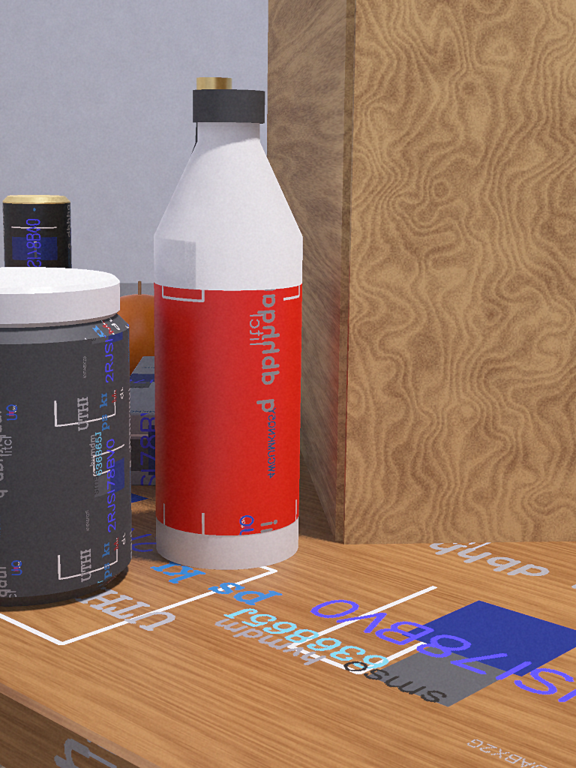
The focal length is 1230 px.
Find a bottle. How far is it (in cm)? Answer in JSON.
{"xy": [227, 349], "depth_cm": 50.0}
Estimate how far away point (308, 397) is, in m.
0.677
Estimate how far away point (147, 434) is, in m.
0.638
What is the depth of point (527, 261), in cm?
53.6
